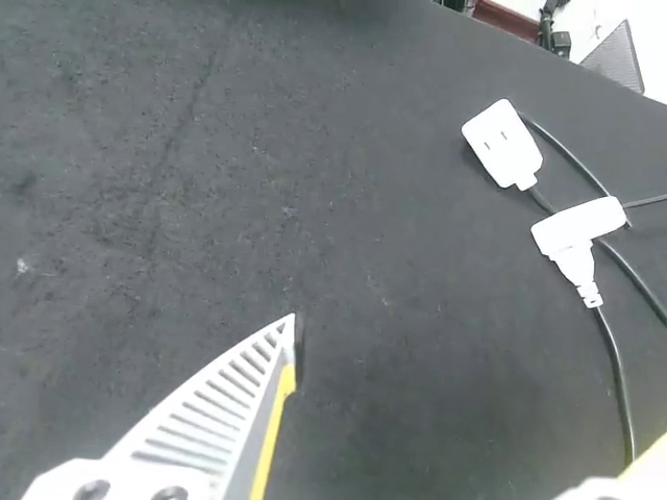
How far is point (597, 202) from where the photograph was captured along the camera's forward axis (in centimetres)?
27.8

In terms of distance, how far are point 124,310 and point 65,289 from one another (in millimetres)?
26

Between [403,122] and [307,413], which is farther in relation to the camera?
[403,122]

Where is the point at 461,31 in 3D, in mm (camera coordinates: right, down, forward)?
(104, -161, 358)

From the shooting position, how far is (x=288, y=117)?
279 mm

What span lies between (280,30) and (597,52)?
1.088 meters

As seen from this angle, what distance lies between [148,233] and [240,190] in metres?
0.052

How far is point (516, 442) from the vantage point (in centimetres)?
23.5

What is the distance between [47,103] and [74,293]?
103mm

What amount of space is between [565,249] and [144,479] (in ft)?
0.882

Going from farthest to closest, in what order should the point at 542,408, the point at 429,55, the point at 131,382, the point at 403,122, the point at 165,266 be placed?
the point at 429,55 > the point at 403,122 > the point at 542,408 > the point at 165,266 > the point at 131,382

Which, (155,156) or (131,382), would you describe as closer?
(131,382)

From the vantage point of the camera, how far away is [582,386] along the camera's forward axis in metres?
0.259

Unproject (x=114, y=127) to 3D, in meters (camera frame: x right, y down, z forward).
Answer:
(-0.107, -0.061, 0.245)

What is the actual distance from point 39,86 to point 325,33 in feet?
0.573

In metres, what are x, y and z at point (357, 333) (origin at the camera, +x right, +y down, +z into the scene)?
(0.018, 0.044, 0.235)

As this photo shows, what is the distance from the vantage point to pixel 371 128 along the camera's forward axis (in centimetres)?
29.4

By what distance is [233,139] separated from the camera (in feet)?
0.860

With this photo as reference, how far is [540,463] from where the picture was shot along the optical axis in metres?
0.234

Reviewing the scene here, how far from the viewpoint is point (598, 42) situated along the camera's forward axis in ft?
3.697

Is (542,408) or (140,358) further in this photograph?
(542,408)

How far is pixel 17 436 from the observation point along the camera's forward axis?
17.9 cm

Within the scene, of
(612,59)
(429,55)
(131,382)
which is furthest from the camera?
(612,59)
